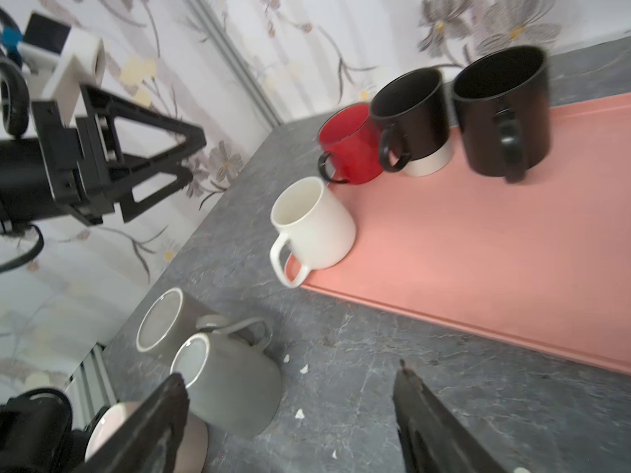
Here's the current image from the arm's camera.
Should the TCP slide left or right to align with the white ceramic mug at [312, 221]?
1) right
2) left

1

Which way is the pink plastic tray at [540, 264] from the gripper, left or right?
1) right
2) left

1

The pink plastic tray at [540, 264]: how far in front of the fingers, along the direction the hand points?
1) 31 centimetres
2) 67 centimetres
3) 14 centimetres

3

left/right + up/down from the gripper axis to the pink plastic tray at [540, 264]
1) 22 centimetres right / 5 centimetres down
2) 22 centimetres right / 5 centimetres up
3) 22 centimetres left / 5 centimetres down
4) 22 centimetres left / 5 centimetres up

1

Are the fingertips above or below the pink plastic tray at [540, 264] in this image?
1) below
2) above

1

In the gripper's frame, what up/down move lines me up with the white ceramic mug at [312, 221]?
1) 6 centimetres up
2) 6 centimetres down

2

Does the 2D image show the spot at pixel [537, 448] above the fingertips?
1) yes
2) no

2

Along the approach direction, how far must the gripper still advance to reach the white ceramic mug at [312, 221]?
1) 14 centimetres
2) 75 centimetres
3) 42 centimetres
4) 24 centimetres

4

